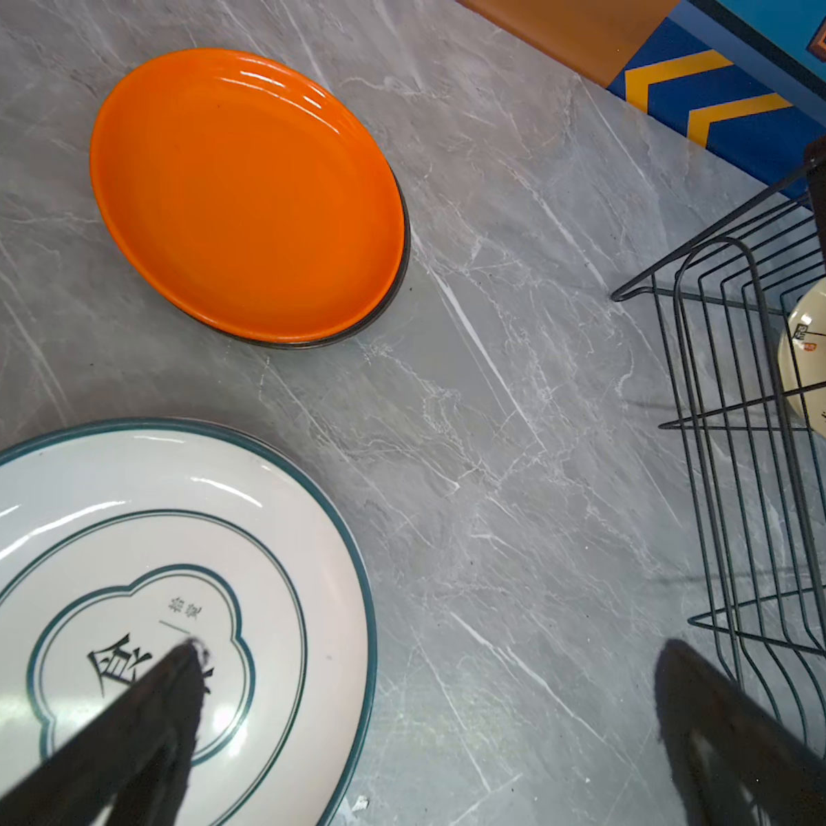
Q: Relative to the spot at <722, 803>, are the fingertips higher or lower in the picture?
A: Higher
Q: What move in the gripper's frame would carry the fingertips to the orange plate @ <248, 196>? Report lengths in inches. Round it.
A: Left 4 in, up 3 in, forward 8 in
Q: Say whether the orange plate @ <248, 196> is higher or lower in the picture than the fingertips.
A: Higher
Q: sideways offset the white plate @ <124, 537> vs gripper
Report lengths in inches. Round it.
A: Left 5 in
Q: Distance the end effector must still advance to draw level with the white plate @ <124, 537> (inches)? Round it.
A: 3 in
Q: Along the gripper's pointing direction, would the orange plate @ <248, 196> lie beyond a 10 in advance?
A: No
